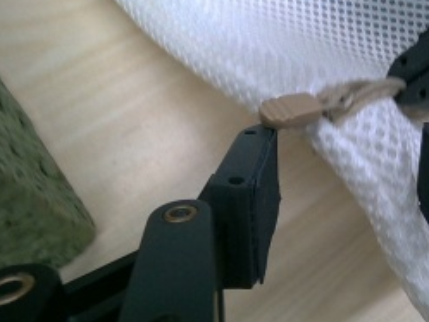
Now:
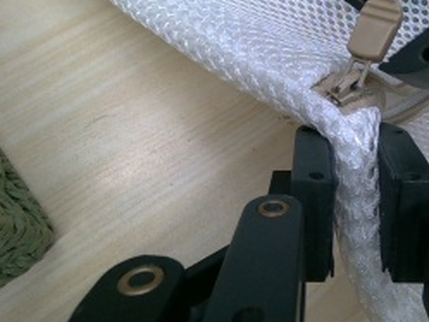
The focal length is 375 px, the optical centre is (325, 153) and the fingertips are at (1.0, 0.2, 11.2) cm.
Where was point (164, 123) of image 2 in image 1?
[192, 134]
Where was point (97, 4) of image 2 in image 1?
[130, 27]
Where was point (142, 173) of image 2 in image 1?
[173, 178]
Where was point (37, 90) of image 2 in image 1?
[79, 102]
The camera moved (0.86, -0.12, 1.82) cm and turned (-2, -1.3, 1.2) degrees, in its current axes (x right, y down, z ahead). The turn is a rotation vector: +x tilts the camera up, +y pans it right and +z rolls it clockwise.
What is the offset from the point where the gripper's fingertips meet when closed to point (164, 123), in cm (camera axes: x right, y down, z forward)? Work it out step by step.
In image 1: (192, 134)
Lens distortion: small
With the camera's turn undone = (192, 134) rotated by (2, 1.3, -1.2) degrees = (201, 124)
Disparity in x = 201 - 164 = 37 px
Pixels from centre = 201 - 325 = -124 px
Depth = (focal length * move right - pixels from centre * move ahead) / disparity = (375 * 0.86 - (-124) * 1.82) / 37 = (322.5 - (-225.68)) / 37 = 548.18 / 37 = 14.8 cm
Right of the camera = (x - centre x) * depth / focal length = (164 - 325) * 14.8 / 375 = -6.4 cm
Down from the camera = (y - centre y) * depth / focal length = (123 - 153) * 14.8 / 375 = -1.2 cm
Offset = (right, down, depth) - fingertips = (-6.4, -1.2, 14.8) - (1.0, 0.2, 11.2) = (-7.4, -1.4, 3.6) cm
Would the fingertips close on that exact spot? no
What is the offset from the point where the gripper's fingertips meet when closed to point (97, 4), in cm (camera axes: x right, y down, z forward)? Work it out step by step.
In image 1: (130, 27)
Lens distortion: small
With the camera's turn undone = (130, 27) rotated by (2, 1.3, -1.2) degrees = (136, 18)
Disparity in x = 136 - 97 = 39 px
Pixels from centre = 136 - 325 = -189 px
Depth = (focal length * move right - pixels from centre * move ahead) / disparity = (375 * 0.86 - (-189) * 1.82) / 39 = (322.5 - (-343.98)) / 39 = 666.48 / 39 = 17.1 cm
Right of the camera = (x - centre x) * depth / focal length = (97 - 325) * 17.1 / 375 = -10.4 cm
Down from the camera = (y - centre y) * depth / focal length = (4 - 153) * 17.1 / 375 = -6.8 cm
Offset = (right, down, depth) - fingertips = (-10.4, -6.8, 17.1) - (1.0, 0.2, 11.2) = (-11.4, -7.0, 5.9) cm
Would the fingertips close on that exact spot? no
